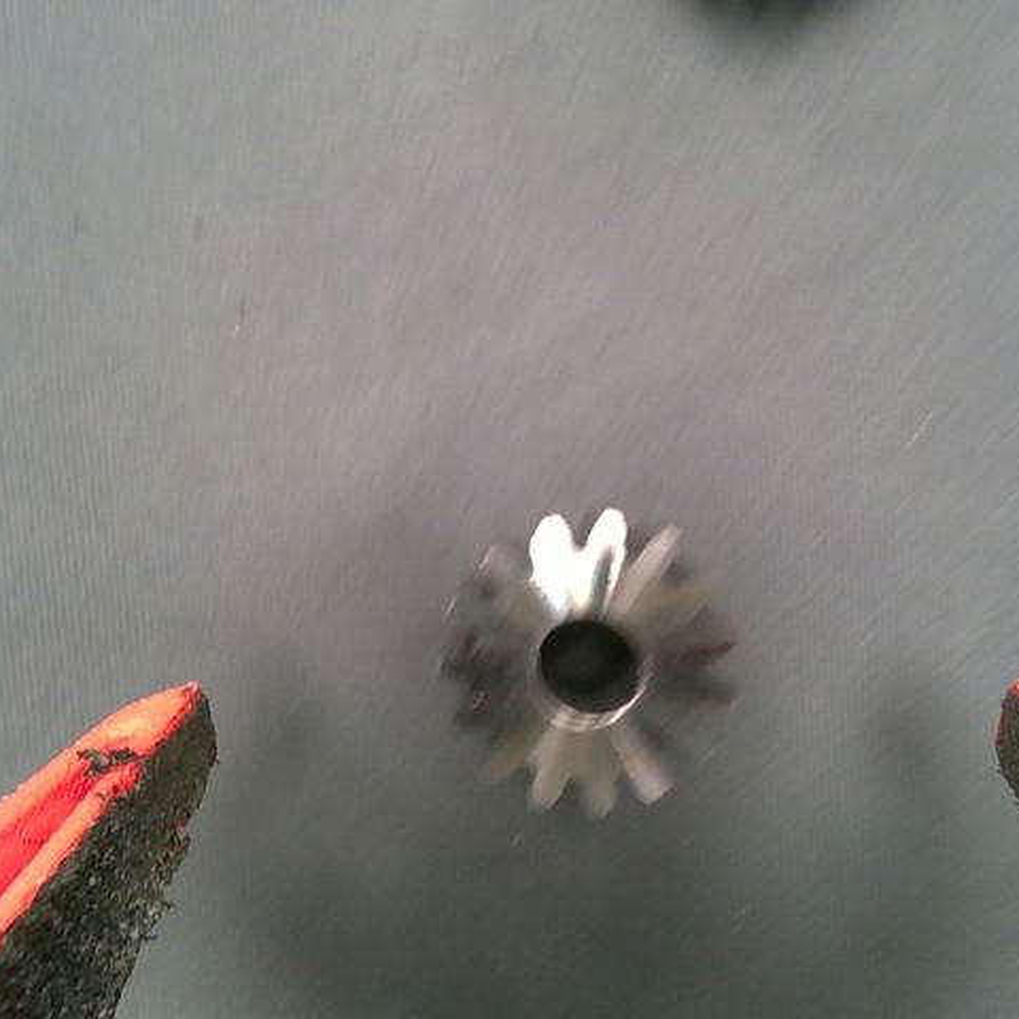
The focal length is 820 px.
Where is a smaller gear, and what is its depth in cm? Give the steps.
Position in the image: (570, 701)
Edges: (529, 548), (658, 796)
Size in pixels = √((658 - 529)² + (796 - 548)²) = 280 px
True size ≈ 4.1 cm
Depth = focal length · true size / size in pixels = 820 · 4.1 / 280 = 12.0 cm
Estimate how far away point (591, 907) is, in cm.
14.3
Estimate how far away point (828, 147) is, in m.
0.133
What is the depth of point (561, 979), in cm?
14.4
